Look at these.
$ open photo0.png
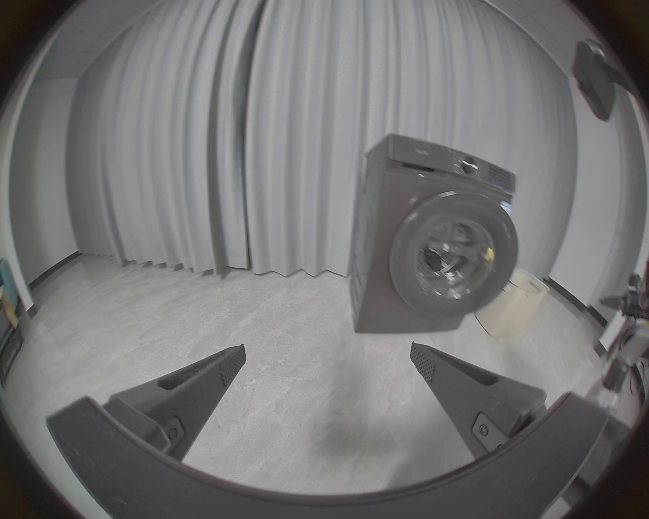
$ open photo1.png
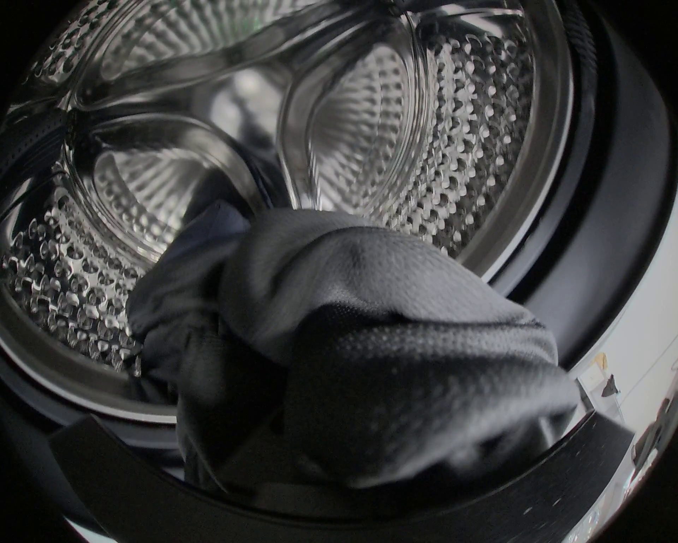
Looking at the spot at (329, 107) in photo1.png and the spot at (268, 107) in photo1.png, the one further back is the spot at (329, 107) in photo1.png.
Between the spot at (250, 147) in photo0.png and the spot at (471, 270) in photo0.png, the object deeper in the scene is the spot at (250, 147) in photo0.png.
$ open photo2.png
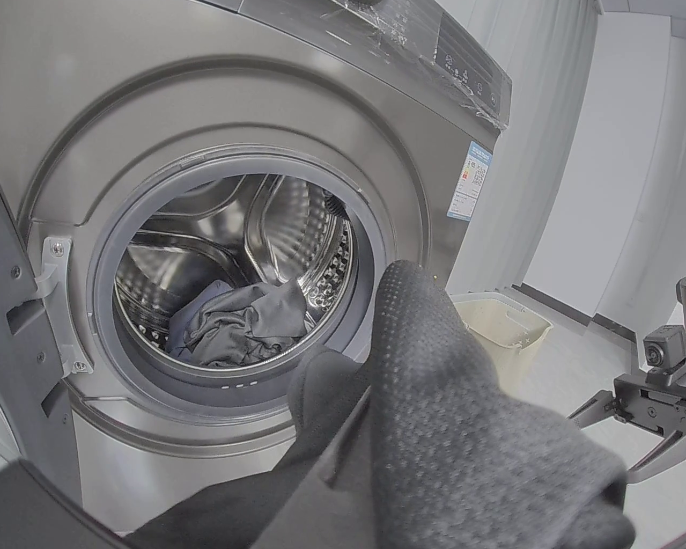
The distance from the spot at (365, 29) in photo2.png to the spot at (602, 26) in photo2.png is 3.041 m.
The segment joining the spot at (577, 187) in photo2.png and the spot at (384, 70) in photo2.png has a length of 2.393 m.
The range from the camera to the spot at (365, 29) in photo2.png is 0.184 m.
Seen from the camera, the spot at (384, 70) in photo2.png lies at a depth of 0.215 m.
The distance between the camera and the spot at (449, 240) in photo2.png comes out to 0.387 m.
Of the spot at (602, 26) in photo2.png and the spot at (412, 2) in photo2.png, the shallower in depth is the spot at (412, 2) in photo2.png.
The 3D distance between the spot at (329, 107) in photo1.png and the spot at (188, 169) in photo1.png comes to 0.176 m.
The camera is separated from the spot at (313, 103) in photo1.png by 0.152 m.
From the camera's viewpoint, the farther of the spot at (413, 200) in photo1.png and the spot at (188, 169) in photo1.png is the spot at (413, 200) in photo1.png.
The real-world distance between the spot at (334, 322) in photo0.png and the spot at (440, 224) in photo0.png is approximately 0.662 m.
